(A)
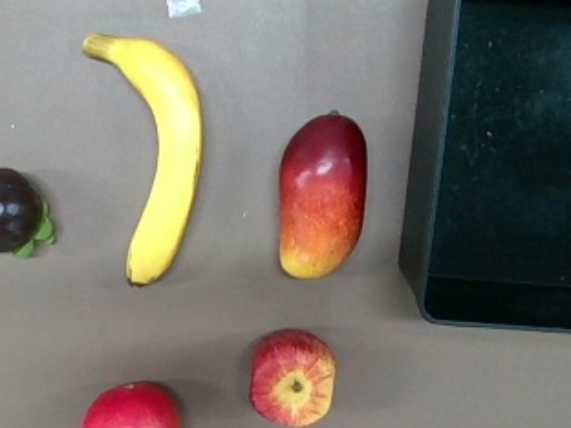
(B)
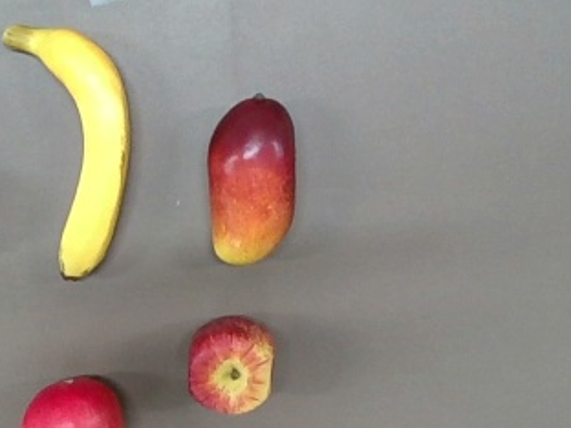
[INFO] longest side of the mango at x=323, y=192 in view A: 11.4 centimeters
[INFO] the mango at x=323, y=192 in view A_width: 6.1 centimeters
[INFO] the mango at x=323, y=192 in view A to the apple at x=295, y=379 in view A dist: 13.6 centimeters
